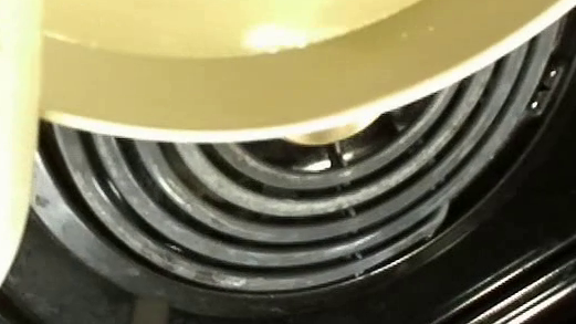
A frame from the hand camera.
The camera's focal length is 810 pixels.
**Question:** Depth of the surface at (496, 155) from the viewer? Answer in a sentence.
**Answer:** It's 341 mm away.

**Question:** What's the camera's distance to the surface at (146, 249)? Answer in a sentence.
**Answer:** That's 289 mm.

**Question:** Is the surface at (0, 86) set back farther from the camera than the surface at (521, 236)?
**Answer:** no

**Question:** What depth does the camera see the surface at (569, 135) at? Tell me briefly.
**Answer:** 354 mm from the camera.

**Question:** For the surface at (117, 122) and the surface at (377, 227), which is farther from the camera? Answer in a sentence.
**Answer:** The surface at (377, 227) sits farther back.

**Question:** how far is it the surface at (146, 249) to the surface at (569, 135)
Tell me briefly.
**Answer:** 187 mm or so.

